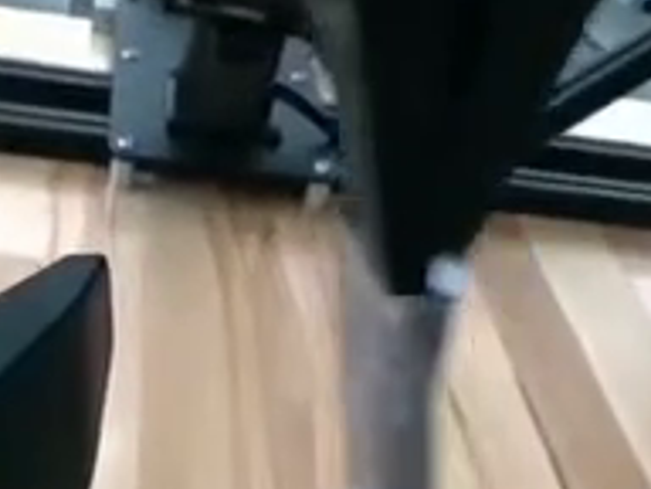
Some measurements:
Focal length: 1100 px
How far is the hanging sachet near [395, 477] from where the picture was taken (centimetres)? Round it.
about 16 cm

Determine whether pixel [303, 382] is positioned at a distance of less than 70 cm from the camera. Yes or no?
yes

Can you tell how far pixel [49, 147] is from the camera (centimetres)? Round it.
about 59 cm

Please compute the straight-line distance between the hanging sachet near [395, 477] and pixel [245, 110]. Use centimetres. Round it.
about 45 cm

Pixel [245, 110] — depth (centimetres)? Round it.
about 60 cm

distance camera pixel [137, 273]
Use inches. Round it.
about 21 in

